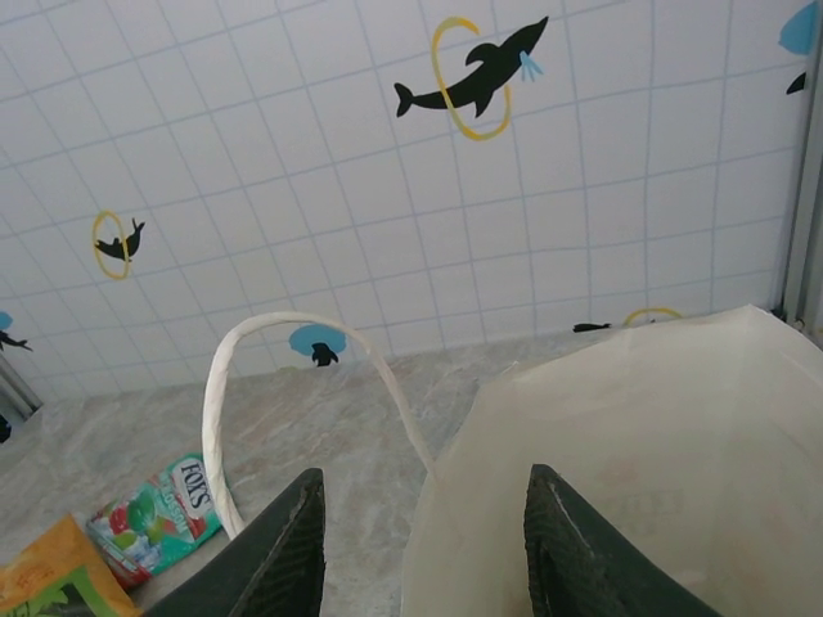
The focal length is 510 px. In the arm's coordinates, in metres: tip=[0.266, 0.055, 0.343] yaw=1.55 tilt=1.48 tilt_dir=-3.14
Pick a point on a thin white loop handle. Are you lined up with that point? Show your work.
Thin white loop handle: at (229, 517)
Where the gripper would land, going straight down: below the image
Offset right in the image ≈ -0.046 m
Offset up in the image ≈ 0.006 m
Image right, in the arm's axes = (cos(yaw), sin(yaw)) = (cos(1.55), sin(1.55)) = (0.021, 1.000)
Image up, in the arm's axes = (-sin(yaw), cos(yaw)) = (-1.000, 0.021)
Move = offset right × image right + offset up × image up = -0.046 × (0.021, 1.000) + 0.006 × (-1.000, 0.021) = (-0.007, -0.046) m
Target = tip + move = (0.266, 0.055) + (-0.007, -0.046) = (0.259, 0.009) m
Distance to move = √((-0.007)² + (-0.046)²) = 0.047 m
Lined up (within 0.02 m)? 0.047 ≥ 0.02, so no
